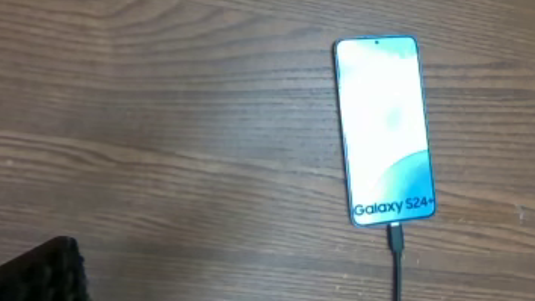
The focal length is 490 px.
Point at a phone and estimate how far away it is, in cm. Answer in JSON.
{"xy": [375, 59], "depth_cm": 42.1}
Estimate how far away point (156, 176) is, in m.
0.382
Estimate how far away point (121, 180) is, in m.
0.377
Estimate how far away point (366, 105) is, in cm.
41.5
